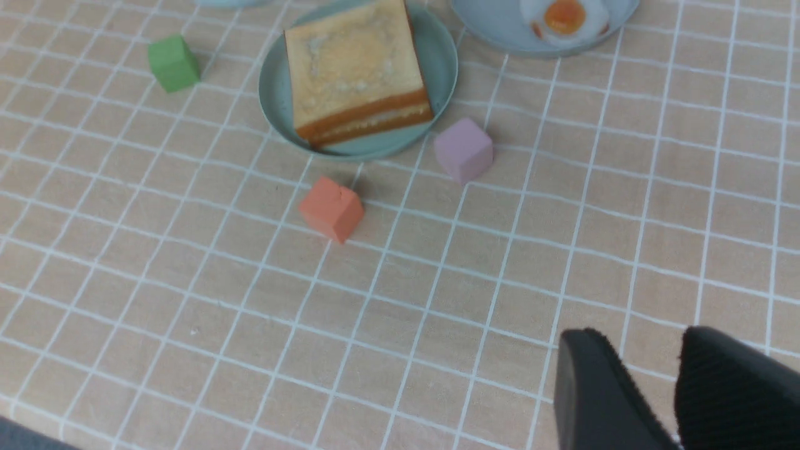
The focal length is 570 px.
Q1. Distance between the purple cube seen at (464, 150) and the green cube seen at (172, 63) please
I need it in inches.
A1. 11.6

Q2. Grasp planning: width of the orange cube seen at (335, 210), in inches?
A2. 1.9

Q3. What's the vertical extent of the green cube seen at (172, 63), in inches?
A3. 1.4

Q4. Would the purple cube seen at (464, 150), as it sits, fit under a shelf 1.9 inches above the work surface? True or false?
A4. True

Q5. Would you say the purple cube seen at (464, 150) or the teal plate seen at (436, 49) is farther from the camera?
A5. teal plate

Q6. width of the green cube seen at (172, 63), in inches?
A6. 1.6

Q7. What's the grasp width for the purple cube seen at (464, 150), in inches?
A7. 1.8

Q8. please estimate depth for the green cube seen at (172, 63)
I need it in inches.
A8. 21.2

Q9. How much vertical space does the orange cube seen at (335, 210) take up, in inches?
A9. 1.3

